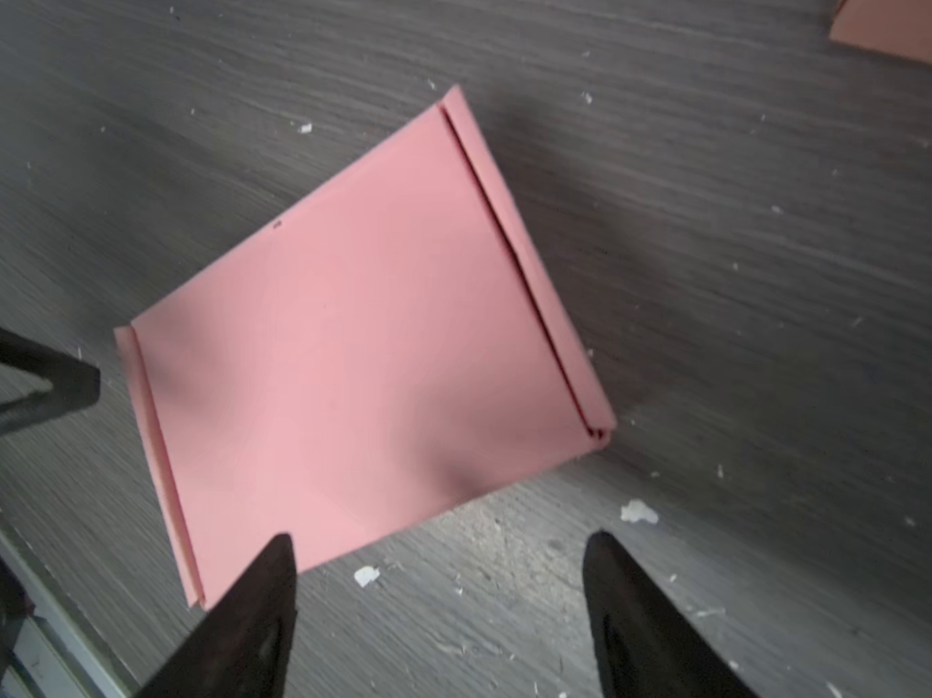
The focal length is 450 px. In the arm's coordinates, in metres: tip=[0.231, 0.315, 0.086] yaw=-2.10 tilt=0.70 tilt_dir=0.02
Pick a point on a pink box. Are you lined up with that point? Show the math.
Pink box: at (358, 364)
Going straight down, the gripper lands at: (485, 507)
Gap right in the image ≈ -0.040 m
Gap up in the image ≈ 0.036 m
Image right, in the arm's axes = (cos(yaw), sin(yaw)) = (cos(-2.10), sin(-2.10)) = (-0.505, -0.863)
Image up, in the arm's axes = (-sin(yaw), cos(yaw)) = (0.863, -0.505)
Move = gap right × image right + gap up × image up = -0.040 × (-0.505, -0.863) + 0.036 × (0.863, -0.505) = (0.051, 0.016) m
Target = tip + move = (0.231, 0.315) + (0.051, 0.016) = (0.282, 0.331) m
Length of the move = √(0.051² + 0.016²) = 0.053 m
Lined up (within 0.02 m)? 0.053 ≥ 0.02, so no
